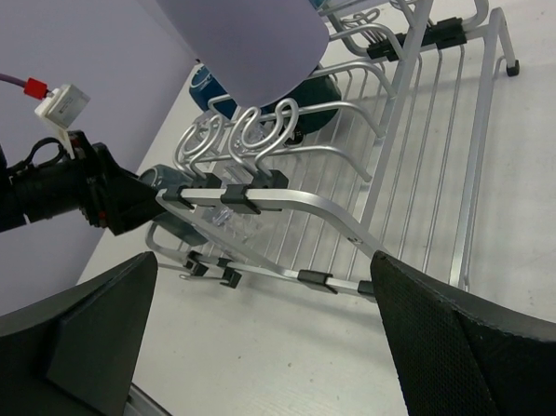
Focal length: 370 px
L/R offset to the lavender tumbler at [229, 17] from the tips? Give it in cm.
2 cm to the left
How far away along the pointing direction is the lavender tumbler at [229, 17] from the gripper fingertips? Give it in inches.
4 in
